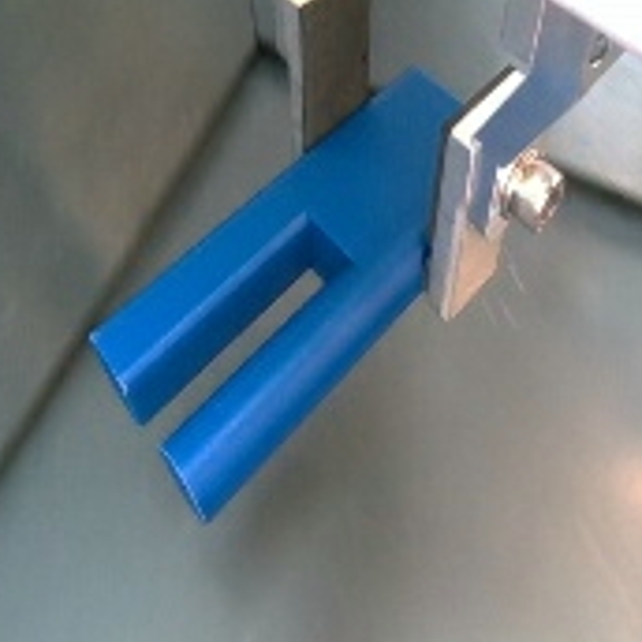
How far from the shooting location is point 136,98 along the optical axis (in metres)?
0.218

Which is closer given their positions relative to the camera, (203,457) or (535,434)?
(203,457)

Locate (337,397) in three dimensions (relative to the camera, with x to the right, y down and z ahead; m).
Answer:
(0.006, 0.019, 0.198)

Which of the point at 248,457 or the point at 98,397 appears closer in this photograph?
the point at 248,457

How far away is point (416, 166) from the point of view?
0.153 metres

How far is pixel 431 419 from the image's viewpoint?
19.5 centimetres

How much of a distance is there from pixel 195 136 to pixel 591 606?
188 mm

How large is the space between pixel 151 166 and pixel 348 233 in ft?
0.354

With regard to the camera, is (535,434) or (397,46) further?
(397,46)

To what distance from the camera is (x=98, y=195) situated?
0.205m

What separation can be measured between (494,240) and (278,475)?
0.089 metres

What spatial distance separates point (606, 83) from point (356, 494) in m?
0.156

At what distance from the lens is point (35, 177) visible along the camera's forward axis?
191mm

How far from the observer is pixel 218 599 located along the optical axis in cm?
17.0

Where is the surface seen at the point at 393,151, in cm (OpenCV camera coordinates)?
(2.0, -3.4, 15.6)

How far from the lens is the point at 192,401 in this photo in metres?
0.197

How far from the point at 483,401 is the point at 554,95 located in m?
0.097

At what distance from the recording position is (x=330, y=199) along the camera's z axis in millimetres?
148

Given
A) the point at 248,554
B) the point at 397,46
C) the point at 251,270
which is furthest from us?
the point at 397,46

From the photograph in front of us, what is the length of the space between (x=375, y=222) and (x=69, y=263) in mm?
110

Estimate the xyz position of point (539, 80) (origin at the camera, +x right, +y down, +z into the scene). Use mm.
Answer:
(45, -37, 117)

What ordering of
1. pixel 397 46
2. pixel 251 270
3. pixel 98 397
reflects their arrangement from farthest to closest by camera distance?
1. pixel 397 46
2. pixel 98 397
3. pixel 251 270

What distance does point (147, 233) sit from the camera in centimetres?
22.2
